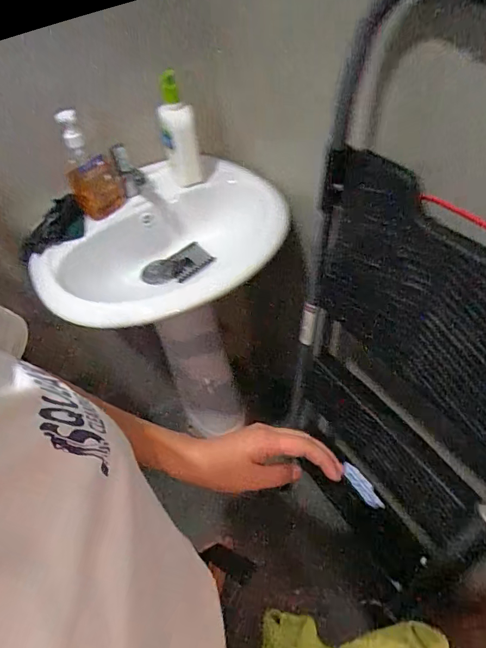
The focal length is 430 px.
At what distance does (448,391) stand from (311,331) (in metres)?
0.281

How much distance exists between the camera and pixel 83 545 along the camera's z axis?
0.209 meters

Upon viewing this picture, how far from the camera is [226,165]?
2.984ft

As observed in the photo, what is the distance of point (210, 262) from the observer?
2.873 feet

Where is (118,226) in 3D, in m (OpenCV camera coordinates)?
(-0.249, -0.194, 0.854)

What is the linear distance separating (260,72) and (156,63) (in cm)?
25.0

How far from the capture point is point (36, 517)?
0.196m

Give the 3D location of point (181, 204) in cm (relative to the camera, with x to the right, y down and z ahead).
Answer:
(-12.9, -25.0, 89.5)

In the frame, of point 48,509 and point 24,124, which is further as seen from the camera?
point 24,124

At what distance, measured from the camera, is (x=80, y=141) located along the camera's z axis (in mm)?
765

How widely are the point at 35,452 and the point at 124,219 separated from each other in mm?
707

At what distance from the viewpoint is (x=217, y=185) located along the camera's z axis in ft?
2.789

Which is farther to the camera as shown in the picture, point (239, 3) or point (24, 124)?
point (24, 124)

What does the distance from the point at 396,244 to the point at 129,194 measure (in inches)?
22.34

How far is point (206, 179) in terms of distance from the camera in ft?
2.844

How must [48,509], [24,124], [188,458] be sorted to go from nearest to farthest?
[48,509]
[188,458]
[24,124]

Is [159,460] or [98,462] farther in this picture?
[159,460]

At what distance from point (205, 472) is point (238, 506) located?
0.676 meters

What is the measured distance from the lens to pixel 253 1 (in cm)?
39.4

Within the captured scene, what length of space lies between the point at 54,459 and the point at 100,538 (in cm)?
4.7

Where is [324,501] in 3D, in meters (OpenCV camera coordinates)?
(0.181, 0.393, 0.946)

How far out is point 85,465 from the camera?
0.234 meters

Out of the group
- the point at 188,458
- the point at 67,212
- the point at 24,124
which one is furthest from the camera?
the point at 67,212
